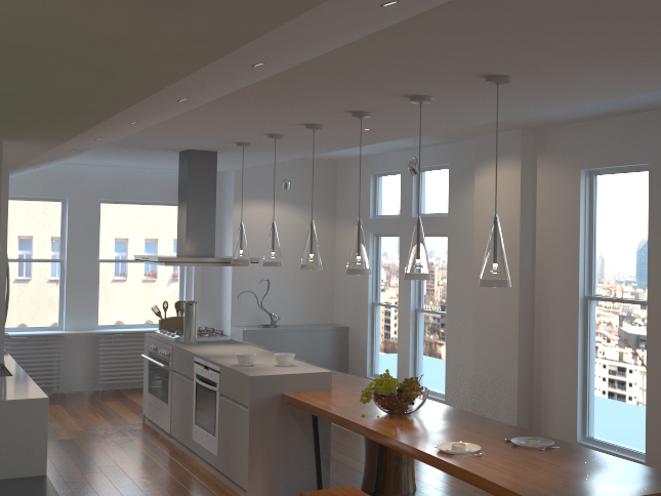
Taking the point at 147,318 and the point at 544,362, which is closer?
the point at 544,362

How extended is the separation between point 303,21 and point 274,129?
168 inches

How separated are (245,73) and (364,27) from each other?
2.61ft

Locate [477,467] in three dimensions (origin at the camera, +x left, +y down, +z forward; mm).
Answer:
(-676, 1012, 4181)

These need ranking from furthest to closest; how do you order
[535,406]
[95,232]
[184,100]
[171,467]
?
[95,232] → [535,406] → [171,467] → [184,100]

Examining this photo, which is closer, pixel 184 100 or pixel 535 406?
pixel 184 100

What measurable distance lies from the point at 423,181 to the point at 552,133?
7.34ft

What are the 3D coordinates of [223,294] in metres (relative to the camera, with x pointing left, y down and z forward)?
(1.24, 0.54, 10.83)

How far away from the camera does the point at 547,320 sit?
290 inches

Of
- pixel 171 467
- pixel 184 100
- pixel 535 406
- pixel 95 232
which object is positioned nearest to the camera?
pixel 184 100

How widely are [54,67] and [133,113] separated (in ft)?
4.49

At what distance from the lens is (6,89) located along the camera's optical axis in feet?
11.2

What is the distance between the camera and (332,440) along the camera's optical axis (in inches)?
315

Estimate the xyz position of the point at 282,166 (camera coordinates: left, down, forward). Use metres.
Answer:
(0.57, -0.97, 10.82)

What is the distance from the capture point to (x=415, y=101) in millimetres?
4864

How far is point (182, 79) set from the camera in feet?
10.1

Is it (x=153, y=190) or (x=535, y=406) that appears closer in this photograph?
(x=535, y=406)

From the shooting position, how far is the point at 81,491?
6387 millimetres

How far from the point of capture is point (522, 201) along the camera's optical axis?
752 cm

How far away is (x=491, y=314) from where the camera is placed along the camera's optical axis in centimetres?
788

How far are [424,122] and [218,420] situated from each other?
2.63 metres

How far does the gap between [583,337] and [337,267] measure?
449cm

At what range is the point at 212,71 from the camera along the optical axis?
122 inches
